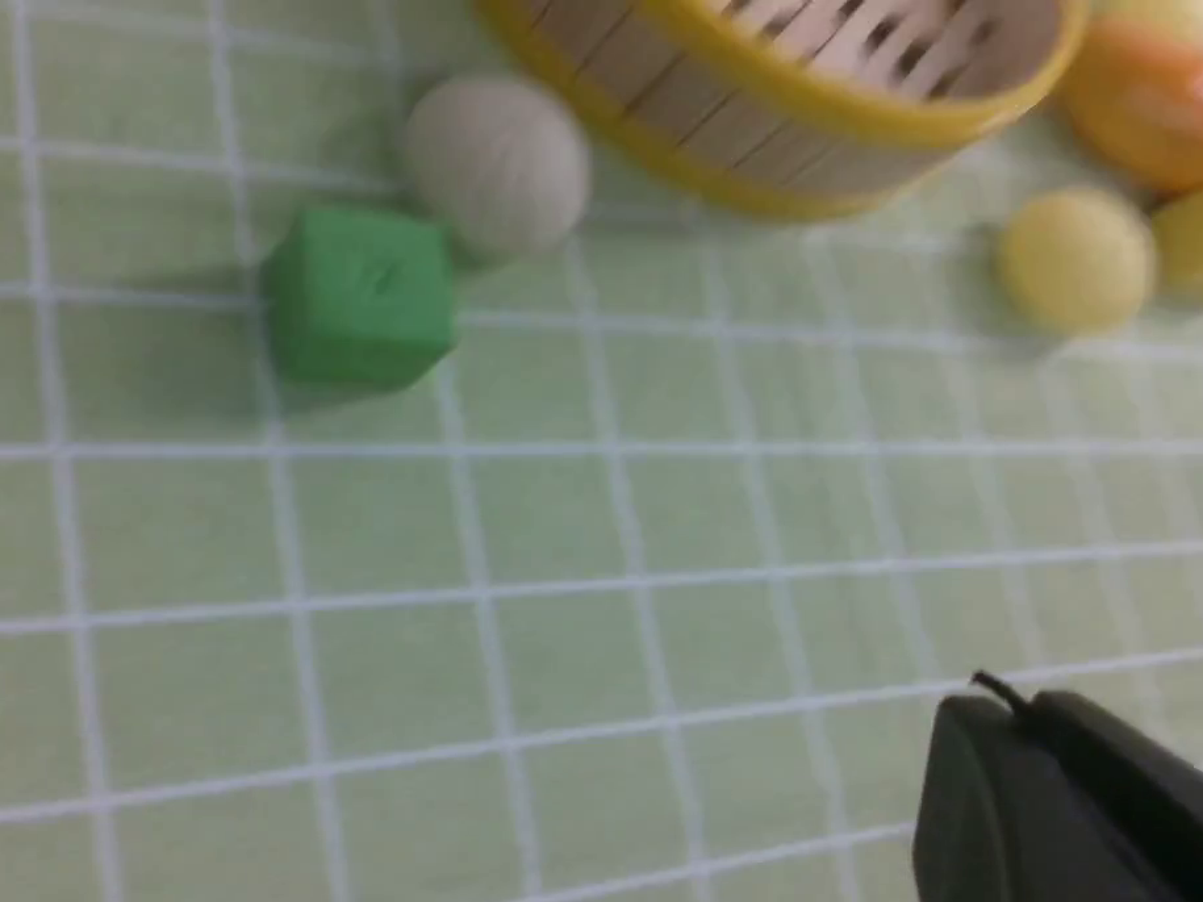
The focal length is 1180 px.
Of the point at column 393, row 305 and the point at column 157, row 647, the point at column 393, row 305 is higher.
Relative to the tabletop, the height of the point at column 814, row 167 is 4.5 cm.
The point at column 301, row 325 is 2.6 cm above the tabletop.
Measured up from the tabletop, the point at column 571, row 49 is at 3.3 cm.
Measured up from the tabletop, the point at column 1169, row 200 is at 2.4 cm.
